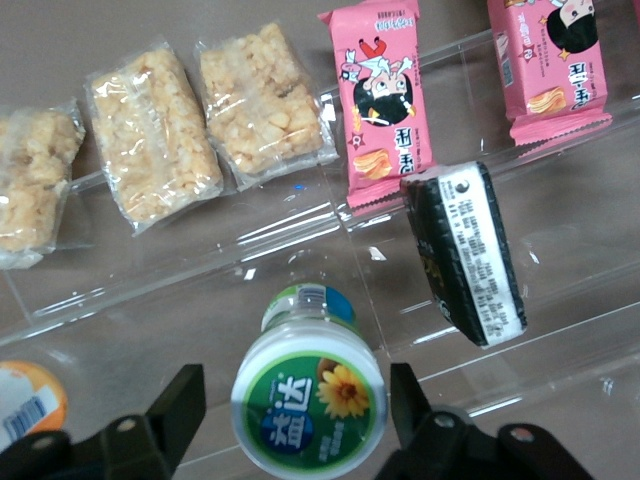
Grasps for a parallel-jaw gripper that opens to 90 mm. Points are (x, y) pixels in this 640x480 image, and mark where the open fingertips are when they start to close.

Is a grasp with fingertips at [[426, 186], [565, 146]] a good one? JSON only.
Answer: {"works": false, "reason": "finger_hits_object"}

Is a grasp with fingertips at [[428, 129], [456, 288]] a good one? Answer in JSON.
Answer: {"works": false, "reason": "finger_hits_object"}

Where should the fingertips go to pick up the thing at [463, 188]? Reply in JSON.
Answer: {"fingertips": [[400, 297], [508, 191]]}

